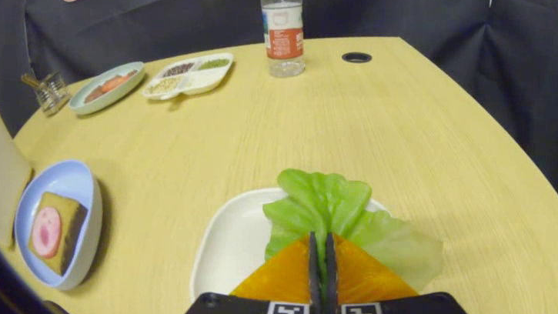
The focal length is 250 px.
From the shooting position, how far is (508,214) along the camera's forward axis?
0.131 meters

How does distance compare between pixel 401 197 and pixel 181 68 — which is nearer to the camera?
pixel 401 197

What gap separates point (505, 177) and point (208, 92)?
43.8 centimetres

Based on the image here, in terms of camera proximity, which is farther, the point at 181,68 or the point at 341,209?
the point at 181,68

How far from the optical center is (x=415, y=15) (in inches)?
22.31

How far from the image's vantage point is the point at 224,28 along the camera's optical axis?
64.5cm

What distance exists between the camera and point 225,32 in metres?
0.655

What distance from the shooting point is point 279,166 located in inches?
9.31

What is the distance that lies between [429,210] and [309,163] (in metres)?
0.119

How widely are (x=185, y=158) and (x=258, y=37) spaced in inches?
22.60

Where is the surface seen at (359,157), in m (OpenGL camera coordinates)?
(0.076, -0.001, -0.228)

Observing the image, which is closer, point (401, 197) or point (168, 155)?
point (401, 197)

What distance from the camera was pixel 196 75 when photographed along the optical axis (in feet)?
1.408

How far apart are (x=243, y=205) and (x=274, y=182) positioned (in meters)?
0.040

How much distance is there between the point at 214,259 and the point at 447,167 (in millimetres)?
219

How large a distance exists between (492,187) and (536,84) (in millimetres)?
592

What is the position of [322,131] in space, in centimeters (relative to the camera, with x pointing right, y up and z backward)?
(4.7, 3.2, -27.0)

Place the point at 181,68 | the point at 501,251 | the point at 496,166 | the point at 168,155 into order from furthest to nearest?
the point at 181,68 → the point at 168,155 → the point at 496,166 → the point at 501,251

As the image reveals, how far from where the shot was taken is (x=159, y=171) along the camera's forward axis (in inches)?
10.19

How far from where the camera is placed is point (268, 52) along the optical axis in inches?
14.88

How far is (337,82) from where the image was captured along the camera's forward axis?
36.1 centimetres

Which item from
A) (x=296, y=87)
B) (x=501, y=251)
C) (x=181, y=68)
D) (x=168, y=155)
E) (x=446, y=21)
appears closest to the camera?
(x=501, y=251)

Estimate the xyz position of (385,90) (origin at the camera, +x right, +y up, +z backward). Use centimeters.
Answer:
(15.2, 11.0, -32.4)
